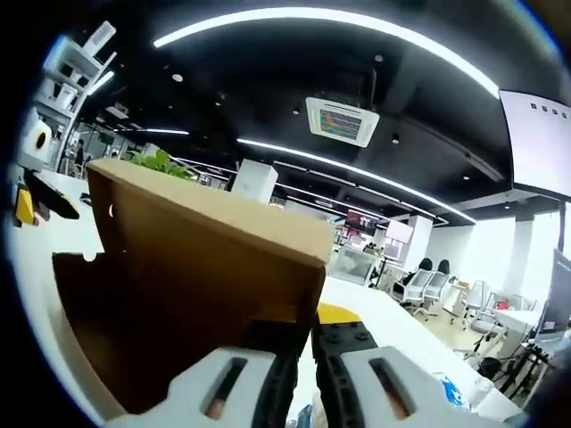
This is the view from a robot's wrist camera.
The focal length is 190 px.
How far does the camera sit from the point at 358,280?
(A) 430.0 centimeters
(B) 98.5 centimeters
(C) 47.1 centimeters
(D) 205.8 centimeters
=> D
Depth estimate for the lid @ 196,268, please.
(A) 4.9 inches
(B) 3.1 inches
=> A
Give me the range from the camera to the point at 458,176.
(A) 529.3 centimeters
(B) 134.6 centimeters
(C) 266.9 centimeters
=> C
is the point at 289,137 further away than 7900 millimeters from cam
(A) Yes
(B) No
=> B
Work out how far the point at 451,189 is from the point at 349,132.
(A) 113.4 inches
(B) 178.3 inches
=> A
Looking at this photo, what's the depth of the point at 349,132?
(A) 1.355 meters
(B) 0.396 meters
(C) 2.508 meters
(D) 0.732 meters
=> C
